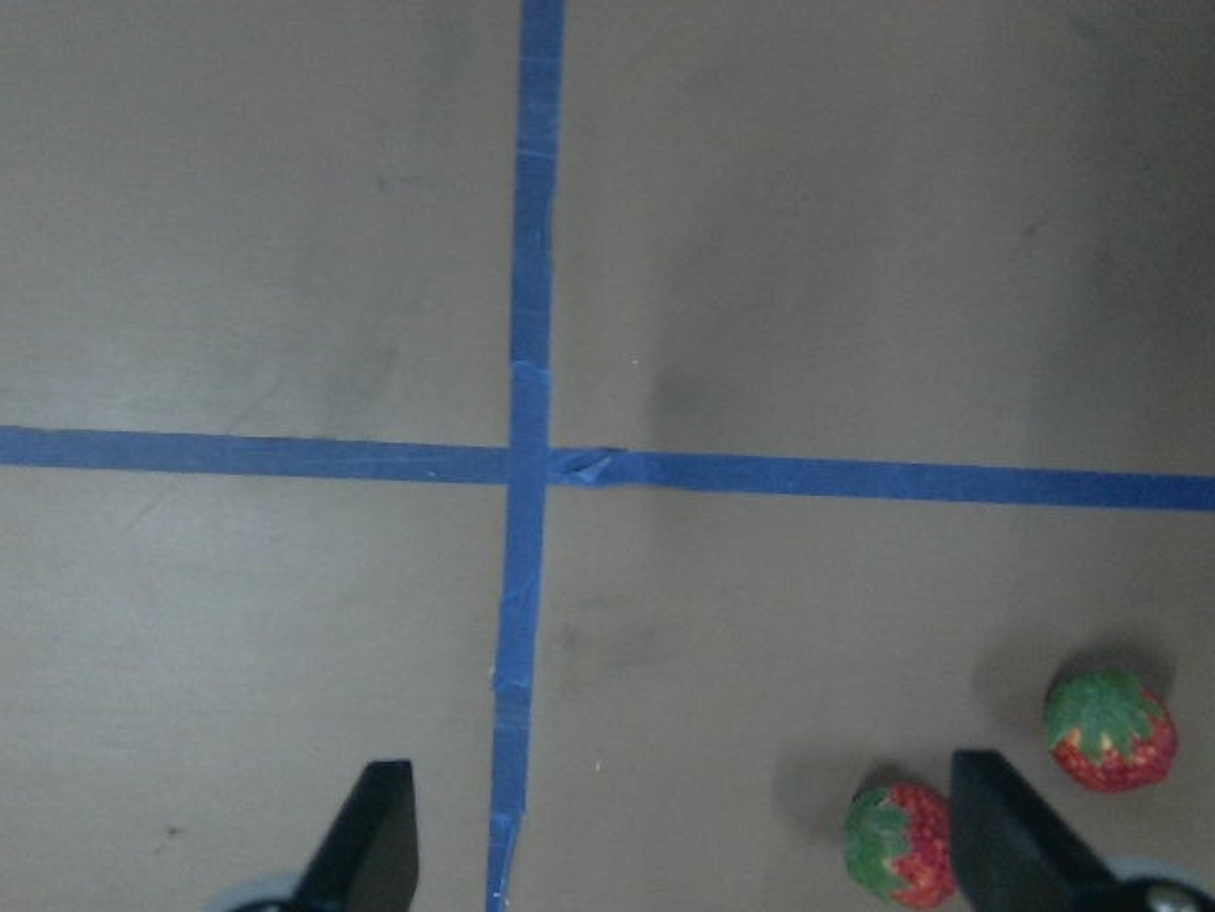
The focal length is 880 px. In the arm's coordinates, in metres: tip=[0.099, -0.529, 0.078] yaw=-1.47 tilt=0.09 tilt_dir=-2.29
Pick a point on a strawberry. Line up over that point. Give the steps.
Strawberry: pixel (1111, 736)
Where the gripper would land: (640, 625)
Error right in the picture ≈ 0.118 m
Error up in the picture ≈ -0.026 m
Picture right, in the arm's axes = (cos(yaw), sin(yaw)) = (cos(-1.47), sin(-1.47)) = (0.101, -0.995)
Picture up, in the arm's axes = (-sin(yaw), cos(yaw)) = (0.995, 0.101)
Move = error right * picture right + error up * picture up = 0.118 * (0.101, -0.995) + (-0.026) * (0.995, 0.101) = (-0.014, -0.120) m
Target = tip + move = (0.099, -0.529) + (-0.014, -0.120) = (0.085, -0.649) m
Distance to move = sqrt((-0.014)^2 + (-0.120)^2) = 0.121 m
Lined up before the move (within 0.02 m)? 0.121 >= 0.02, so no
